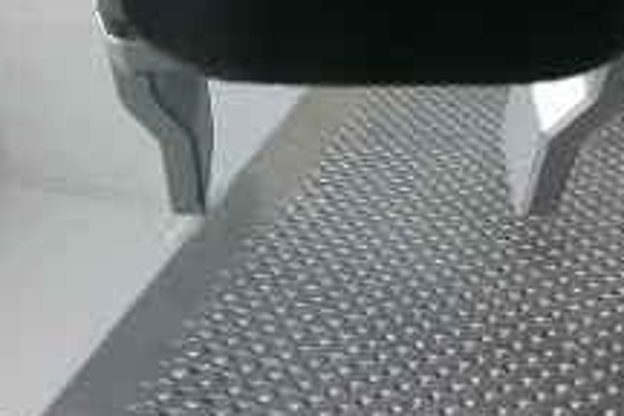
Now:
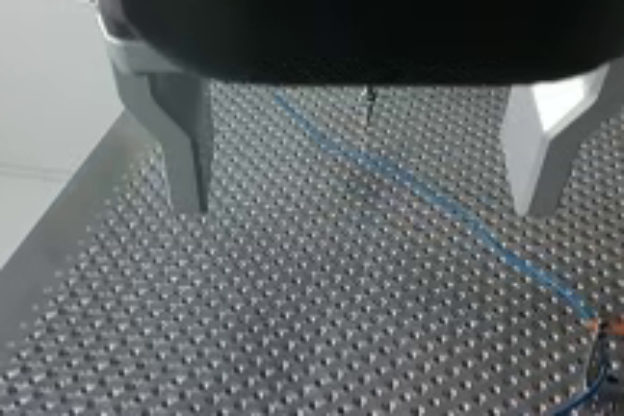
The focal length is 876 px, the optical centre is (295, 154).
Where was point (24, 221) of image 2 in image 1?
[146, 250]
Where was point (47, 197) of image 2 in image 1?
[171, 227]
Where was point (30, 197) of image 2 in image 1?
[153, 226]
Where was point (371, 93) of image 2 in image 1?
hidden
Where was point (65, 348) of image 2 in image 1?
out of view
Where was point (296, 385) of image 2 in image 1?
out of view
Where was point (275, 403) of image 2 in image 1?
out of view
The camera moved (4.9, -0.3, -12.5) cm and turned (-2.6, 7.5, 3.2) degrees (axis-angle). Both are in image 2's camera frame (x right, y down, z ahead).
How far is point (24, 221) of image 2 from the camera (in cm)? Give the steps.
Same point in image 1: (146, 250)
Lens distortion: small
Corrected for the turn = (146, 250) rotated by (2.6, -7.5, -3.2) degrees = (30, 224)
Shift in x = 30 − 24 = 6 px, too small to triangulate
Depth by eye ≈ 189.2 cm
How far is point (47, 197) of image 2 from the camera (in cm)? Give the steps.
Same point in image 1: (171, 227)
Lens distortion: small
Corrected for the turn = (171, 227) rotated by (2.6, -7.5, -3.2) degrees = (55, 199)
Shift in x = 55 − 47 = 8 px, too small to triangulate
Depth by eye ≈ 195.9 cm
